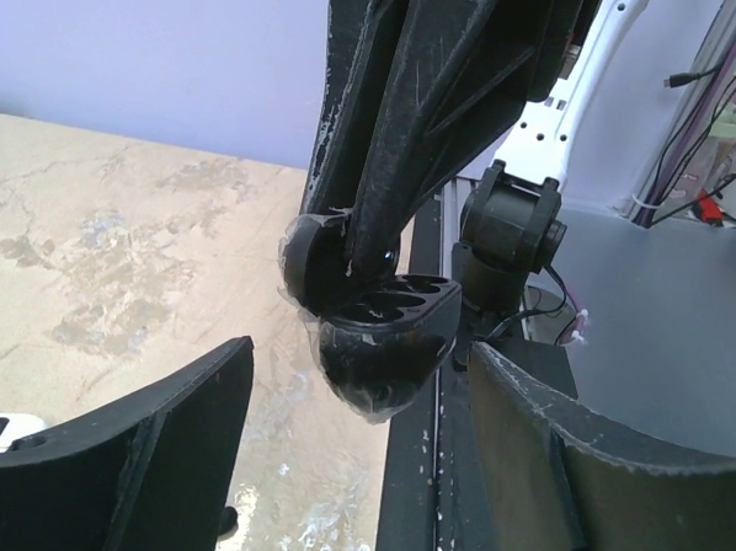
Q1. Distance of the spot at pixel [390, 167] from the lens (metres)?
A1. Roughly 0.114 metres

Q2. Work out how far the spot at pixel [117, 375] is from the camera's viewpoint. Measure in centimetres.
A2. Roughly 38.6 centimetres

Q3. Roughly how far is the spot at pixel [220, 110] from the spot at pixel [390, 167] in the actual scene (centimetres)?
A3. Roughly 67.8 centimetres

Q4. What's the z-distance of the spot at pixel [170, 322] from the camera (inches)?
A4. Roughly 17.2 inches

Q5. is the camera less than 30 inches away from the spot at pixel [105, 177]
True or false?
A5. True

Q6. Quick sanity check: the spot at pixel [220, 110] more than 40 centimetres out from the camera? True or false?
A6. True

